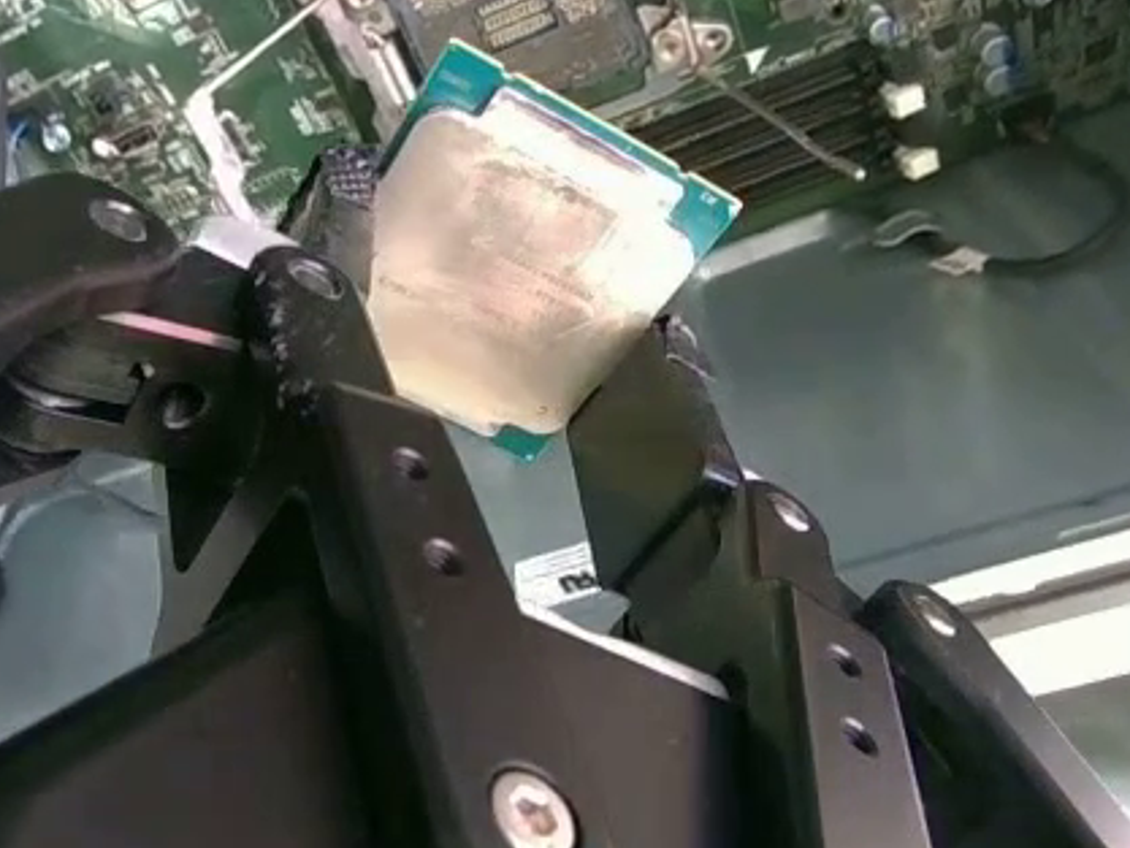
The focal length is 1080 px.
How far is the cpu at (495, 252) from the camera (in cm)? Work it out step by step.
Actual size ≈ 4.2 cm
Edge pixels: (374, 183), (638, 334)
Apparent size = sqrt((638 - 374)^2 + (334 - 183)^2) = 304 px
Depth = focal length * actual size / apparent size = 1080 * 4.2 / 304 = 14.9 cm
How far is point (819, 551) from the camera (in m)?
0.115
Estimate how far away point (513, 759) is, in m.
0.065
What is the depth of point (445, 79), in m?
0.133
